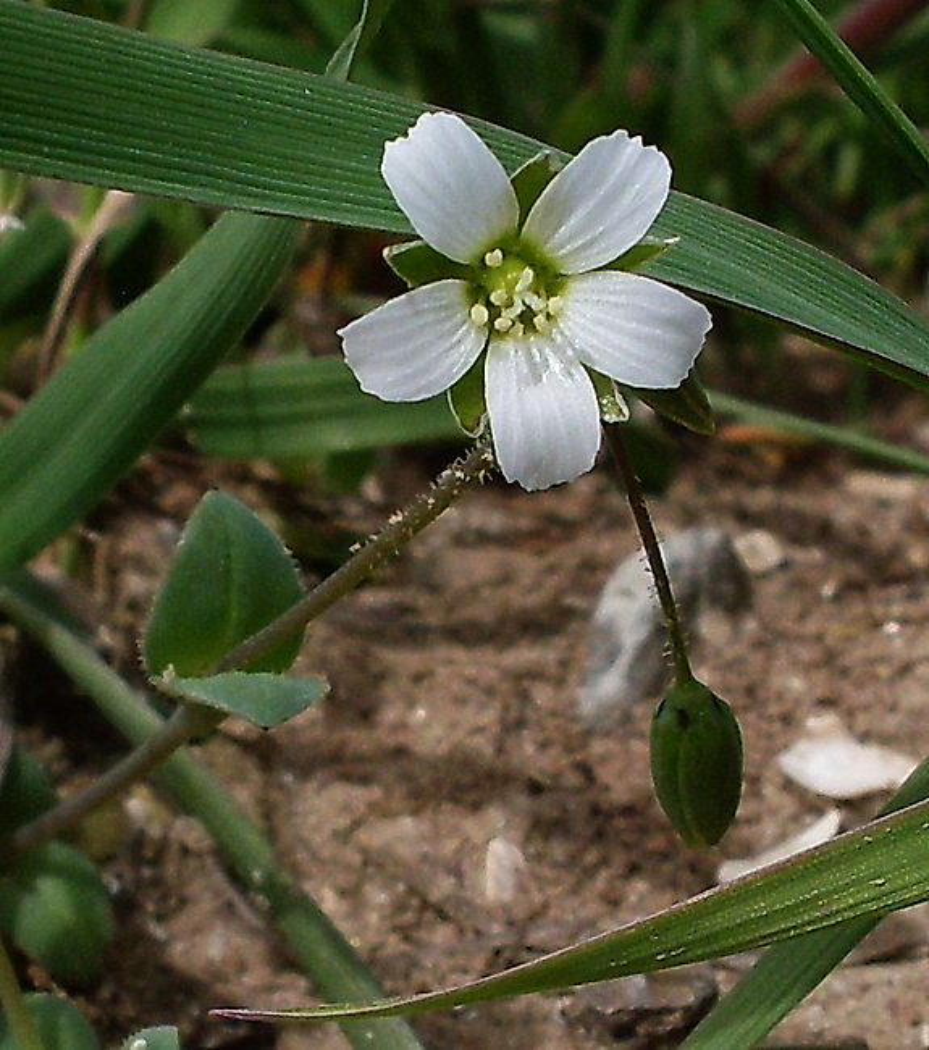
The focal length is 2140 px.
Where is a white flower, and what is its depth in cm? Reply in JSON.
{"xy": [527, 294], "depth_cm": 6.9}
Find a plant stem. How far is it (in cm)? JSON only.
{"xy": [248, 648], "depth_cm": 7.4}
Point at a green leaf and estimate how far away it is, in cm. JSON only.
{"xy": [304, 412], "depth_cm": 9.6}
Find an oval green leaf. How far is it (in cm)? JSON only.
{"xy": [222, 593], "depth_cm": 7.8}
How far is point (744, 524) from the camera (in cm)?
11.0
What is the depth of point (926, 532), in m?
0.11
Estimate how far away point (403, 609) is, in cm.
10.2
